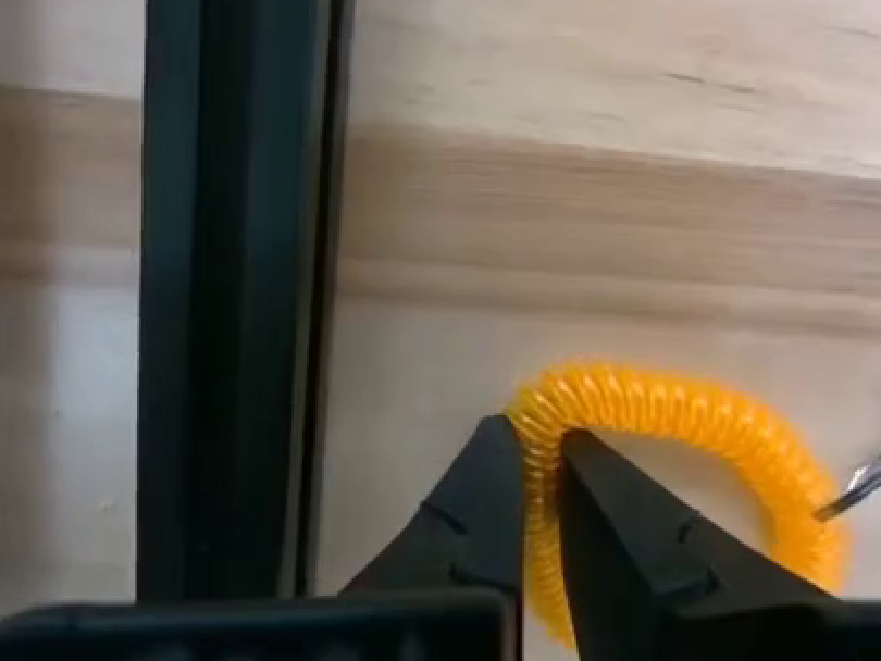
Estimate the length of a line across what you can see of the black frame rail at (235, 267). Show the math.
Actual size ≈ 2.4 cm
Opposite edges: (142, 265), (332, 270)
Apparent size = √((332 - 142)² + (270 - 265)²) = 190 px
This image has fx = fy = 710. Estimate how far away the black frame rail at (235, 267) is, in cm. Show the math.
Distance from the camera = focal length × actual size / apparent size = 710 × 2.4 / 190 = 9.0 cm
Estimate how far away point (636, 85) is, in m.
0.094
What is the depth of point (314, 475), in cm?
10.4
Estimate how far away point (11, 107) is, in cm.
9.5
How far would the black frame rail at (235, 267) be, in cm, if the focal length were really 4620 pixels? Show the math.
Distance from the camera = focal length × actual size / apparent size = 4620 × 2.4 / 190 = 58.4 cm
